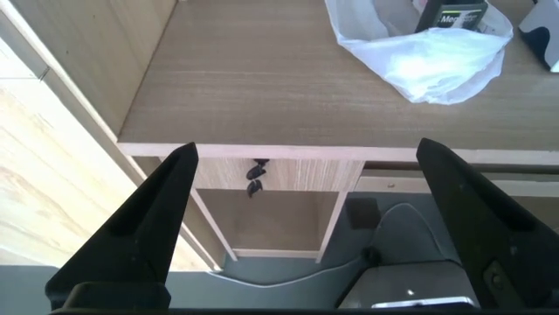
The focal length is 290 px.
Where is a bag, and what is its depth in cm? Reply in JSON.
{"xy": [439, 64], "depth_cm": 35.3}
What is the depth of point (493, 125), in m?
0.380
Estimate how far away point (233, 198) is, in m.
0.909
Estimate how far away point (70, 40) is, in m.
0.279
